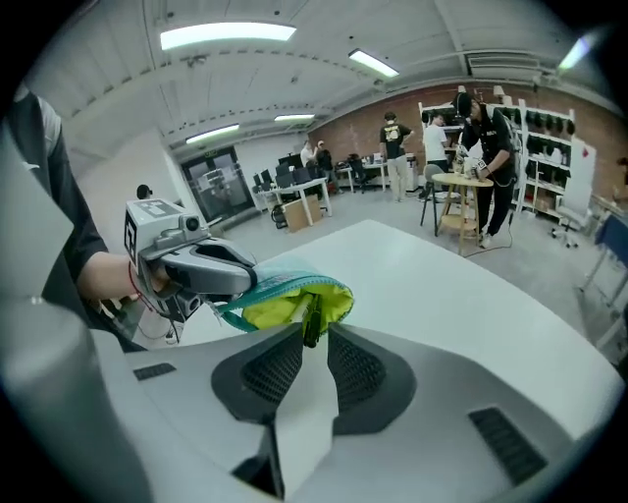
> Given pixel <413, 234> and pixel <312, 355>, return the one closer to the camera.
pixel <312, 355>
> How far off is pixel <349, 139> from whoever took this picture? Round it. Spell it out.
four hundred ten centimetres
> what is distance of pixel <283, 138> to the camera
Round it. Spell it out.
four hundred eighty-four centimetres
> Please give distance of pixel <283, 138> from pixel <349, 139>. Round it. Spell it out.
two hundred fifty-eight centimetres
> Which one is closer to the lens, pixel <447, 313> or pixel <389, 149>, in this image?
pixel <447, 313>
> Please determine how far apart pixel <389, 149> and pixel <413, 234> are. Round it. Spell it out.
one hundred seventy-nine centimetres
> depth from camera for pixel <418, 154>
Round it. Spell it out.
two hundred eighty-four centimetres
